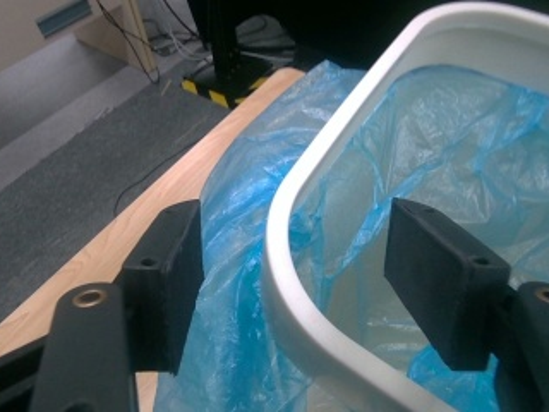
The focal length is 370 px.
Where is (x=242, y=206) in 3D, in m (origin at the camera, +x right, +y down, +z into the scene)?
(-0.013, 0.000, 0.145)

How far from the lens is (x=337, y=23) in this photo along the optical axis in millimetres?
1420

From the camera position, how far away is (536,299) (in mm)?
67

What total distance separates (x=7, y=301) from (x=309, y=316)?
49.82 inches

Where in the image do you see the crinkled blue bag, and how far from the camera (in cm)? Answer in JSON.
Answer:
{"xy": [493, 155], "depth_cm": 18.9}

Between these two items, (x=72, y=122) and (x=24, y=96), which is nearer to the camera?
(x=72, y=122)

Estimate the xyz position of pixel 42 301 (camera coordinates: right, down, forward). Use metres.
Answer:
(-0.283, 0.116, 0.437)

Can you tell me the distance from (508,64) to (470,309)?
16.0 cm

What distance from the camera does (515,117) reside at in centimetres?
19.0

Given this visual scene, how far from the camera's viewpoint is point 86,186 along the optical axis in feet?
4.262

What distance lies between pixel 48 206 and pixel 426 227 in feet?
4.649

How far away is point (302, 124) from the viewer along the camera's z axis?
0.174 metres

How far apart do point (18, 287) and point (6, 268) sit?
0.288 ft

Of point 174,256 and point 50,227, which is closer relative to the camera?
point 174,256

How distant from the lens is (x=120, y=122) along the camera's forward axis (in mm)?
1486

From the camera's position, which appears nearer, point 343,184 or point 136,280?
point 136,280

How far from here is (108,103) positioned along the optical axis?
5.107ft

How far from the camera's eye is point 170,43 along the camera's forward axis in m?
1.812
